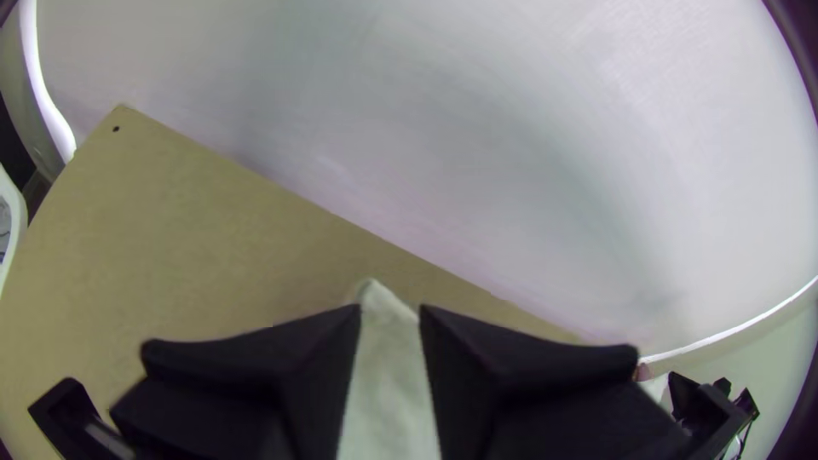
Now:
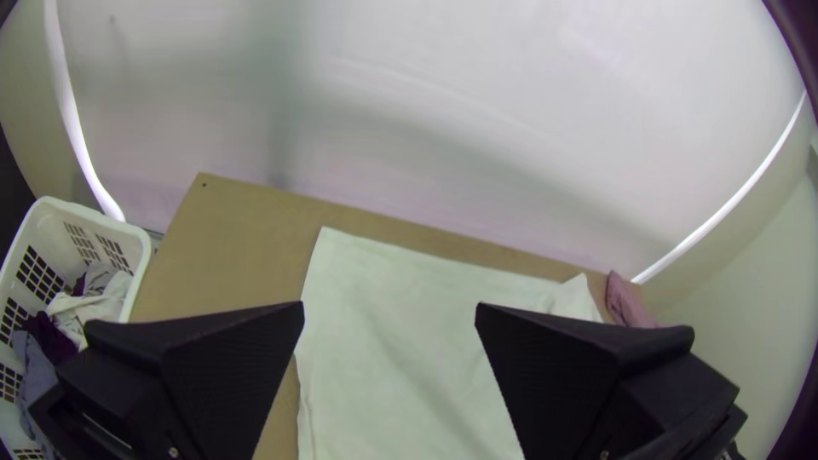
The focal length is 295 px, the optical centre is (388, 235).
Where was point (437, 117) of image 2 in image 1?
[591, 120]
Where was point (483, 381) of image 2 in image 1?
out of view
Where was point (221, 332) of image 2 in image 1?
on the gripper
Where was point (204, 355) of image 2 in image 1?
on the gripper
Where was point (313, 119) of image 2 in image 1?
[348, 35]
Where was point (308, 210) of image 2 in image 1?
[286, 226]
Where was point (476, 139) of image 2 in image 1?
[619, 180]
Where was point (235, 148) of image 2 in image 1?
[188, 68]
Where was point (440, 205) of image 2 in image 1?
[509, 252]
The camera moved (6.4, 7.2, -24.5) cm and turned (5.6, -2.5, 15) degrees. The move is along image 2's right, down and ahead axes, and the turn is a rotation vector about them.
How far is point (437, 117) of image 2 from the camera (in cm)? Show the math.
Match in image 1: (591, 120)
Lens distortion: too large to triangulate
Estimated depth ≈ 42.5 cm
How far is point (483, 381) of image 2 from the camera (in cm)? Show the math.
Match in image 1: out of view, so can't triangulate
Estimated depth ≈ 37.0 cm
